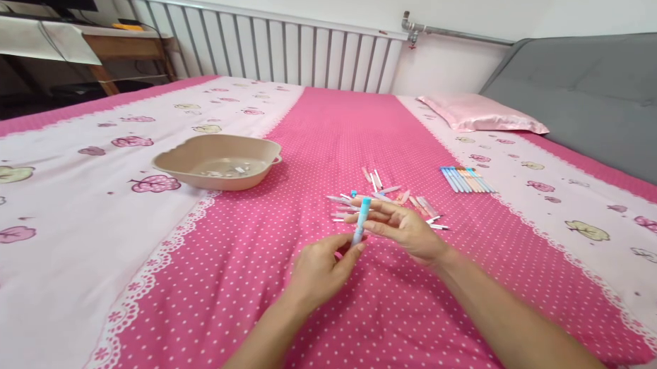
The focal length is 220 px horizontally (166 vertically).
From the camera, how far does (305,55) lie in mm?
1575

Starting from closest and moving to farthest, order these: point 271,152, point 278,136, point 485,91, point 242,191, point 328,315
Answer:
point 328,315 < point 242,191 < point 271,152 < point 278,136 < point 485,91

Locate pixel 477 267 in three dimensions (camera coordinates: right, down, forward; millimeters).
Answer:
(168, 126, 235)

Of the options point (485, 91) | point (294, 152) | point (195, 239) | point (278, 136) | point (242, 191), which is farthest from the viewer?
point (485, 91)

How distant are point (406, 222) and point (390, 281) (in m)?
0.14

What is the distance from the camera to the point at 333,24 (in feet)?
4.54

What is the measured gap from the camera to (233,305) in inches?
11.91

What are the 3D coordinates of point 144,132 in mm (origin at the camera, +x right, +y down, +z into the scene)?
(-537, -207, 743)

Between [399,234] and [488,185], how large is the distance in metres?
0.50

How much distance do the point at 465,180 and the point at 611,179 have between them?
1.906 ft

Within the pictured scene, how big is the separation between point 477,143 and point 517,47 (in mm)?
1226

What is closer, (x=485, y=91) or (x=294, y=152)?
(x=294, y=152)

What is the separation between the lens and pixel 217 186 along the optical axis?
515mm

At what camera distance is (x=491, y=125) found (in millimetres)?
993

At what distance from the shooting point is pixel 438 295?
0.31 metres

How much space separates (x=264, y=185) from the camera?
0.53 m

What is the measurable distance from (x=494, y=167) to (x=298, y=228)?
2.296 ft

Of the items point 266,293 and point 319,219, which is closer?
point 266,293

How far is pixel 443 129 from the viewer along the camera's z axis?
1.02 metres

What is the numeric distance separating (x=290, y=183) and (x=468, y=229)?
1.357 feet

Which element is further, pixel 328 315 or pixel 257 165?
pixel 257 165

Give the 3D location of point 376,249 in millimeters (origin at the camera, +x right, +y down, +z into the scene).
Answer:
(82, 146, 379)

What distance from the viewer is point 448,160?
0.71 m
